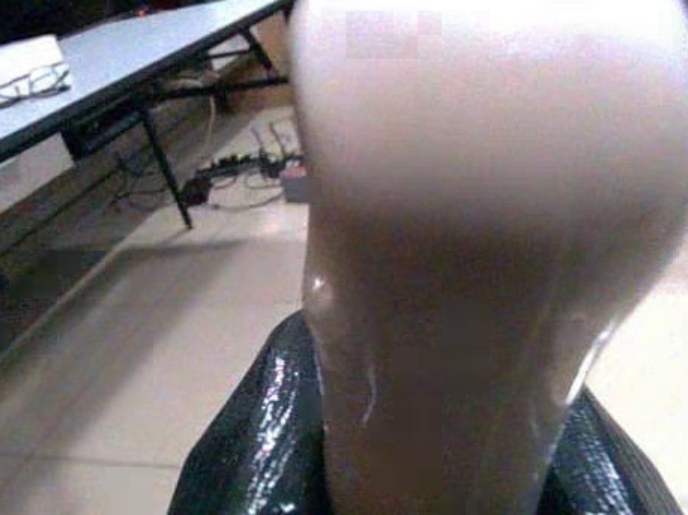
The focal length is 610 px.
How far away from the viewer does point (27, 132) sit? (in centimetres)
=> 76.9 cm
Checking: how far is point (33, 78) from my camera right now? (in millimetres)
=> 1024 mm
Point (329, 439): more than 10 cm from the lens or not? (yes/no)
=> no
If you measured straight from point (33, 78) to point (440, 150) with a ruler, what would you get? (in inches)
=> 44.7 in
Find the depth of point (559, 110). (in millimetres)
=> 55 mm
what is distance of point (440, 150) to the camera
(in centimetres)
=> 5.4 cm
